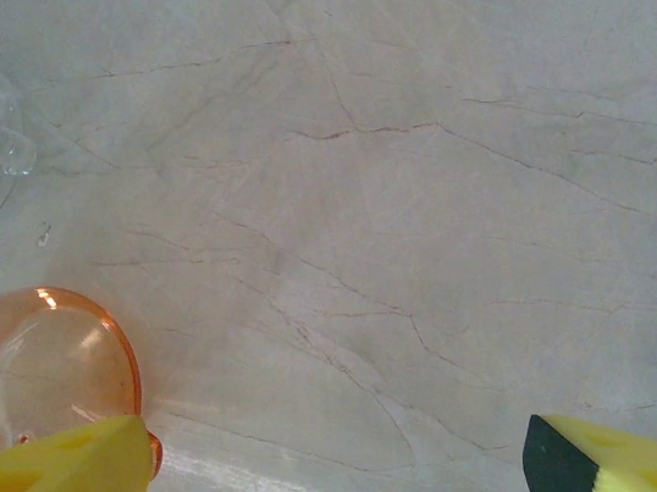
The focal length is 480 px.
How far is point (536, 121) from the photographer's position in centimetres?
20.8

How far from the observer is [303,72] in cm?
23.2

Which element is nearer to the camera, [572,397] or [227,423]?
[572,397]

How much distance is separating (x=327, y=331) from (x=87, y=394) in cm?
12.0

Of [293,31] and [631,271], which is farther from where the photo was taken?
[293,31]

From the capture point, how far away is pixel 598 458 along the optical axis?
0.07m

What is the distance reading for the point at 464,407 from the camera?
199 millimetres

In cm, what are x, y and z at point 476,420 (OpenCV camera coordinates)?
(6.2, 7.3, 19.7)

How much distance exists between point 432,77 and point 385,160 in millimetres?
44

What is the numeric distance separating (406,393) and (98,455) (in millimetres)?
150

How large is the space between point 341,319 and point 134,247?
0.11 m

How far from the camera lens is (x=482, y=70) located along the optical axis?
0.21 metres

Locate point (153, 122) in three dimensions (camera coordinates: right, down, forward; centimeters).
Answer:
(-8.9, -6.2, 24.5)

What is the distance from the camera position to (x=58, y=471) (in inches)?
2.67

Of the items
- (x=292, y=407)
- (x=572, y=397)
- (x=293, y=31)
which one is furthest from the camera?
(x=293, y=31)

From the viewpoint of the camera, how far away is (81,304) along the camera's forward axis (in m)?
0.24

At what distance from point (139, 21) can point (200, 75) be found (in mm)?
49

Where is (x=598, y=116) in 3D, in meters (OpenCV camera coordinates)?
(0.115, -0.055, 0.203)

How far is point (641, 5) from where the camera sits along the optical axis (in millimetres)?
205

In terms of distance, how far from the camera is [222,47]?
0.24m

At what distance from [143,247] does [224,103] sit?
0.267 feet

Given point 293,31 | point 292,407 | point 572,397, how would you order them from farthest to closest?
point 293,31 → point 292,407 → point 572,397
